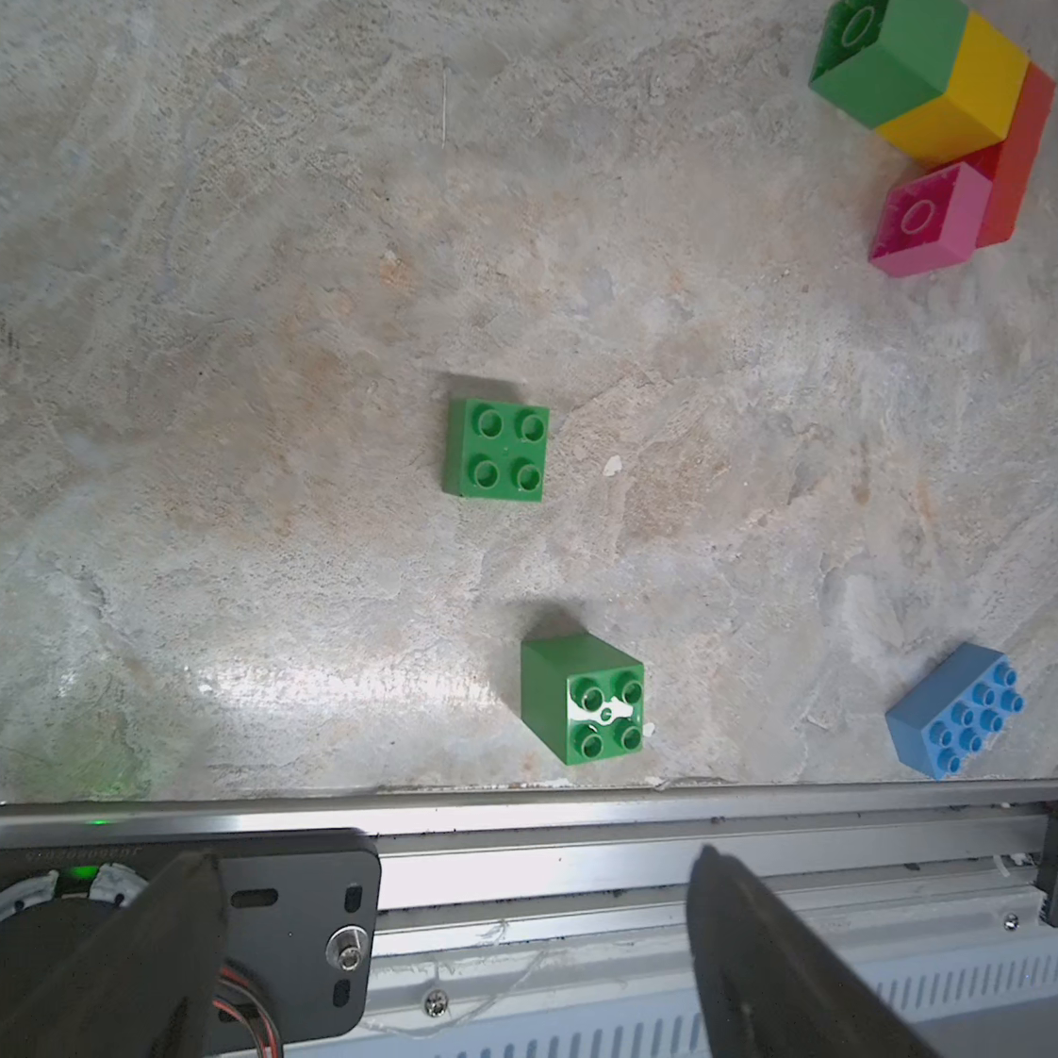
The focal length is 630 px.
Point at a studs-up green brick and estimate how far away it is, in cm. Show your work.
Position in the image: (581, 678)
Endpoints: (520, 699), (643, 699)
Size in the image = 643 - 520 = 123 px
Physical size ~ 4.6 cm
Depth = focal length * physical size / size in the image = 630 * 4.6 / 123 = 23.6 cm
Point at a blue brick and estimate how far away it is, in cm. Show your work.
Position in the image: (946, 721)
Endpoints: (902, 761), (1008, 662)
Size in the image = sqrt((1008 - 902)**2 + (761 - 662)**2) = 145 px
Physical size ~ 7.0 cm
Depth = focal length * physical size / size in the image = 630 * 7.0 / 145 = 30.4 cm
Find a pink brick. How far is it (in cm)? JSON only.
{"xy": [933, 211], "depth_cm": 26.0}
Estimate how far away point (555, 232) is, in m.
0.231
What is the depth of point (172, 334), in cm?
19.7
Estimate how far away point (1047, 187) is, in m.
0.305
